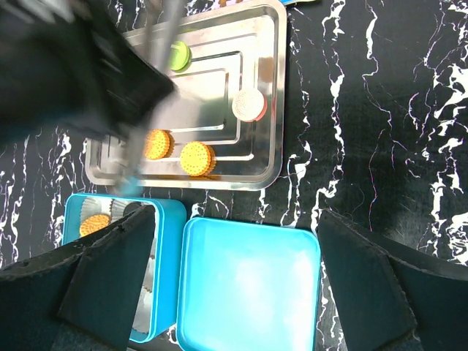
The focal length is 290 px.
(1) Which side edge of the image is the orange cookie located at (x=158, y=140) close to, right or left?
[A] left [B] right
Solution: [A]
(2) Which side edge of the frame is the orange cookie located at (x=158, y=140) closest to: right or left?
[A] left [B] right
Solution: [A]
